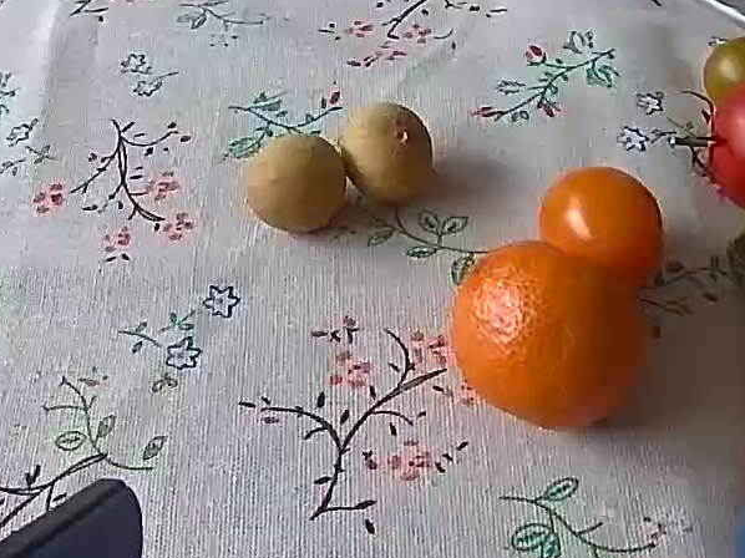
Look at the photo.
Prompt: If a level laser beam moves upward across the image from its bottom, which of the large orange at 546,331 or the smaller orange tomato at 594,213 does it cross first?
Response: The large orange

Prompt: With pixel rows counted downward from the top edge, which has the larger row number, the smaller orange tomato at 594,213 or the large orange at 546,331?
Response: The large orange

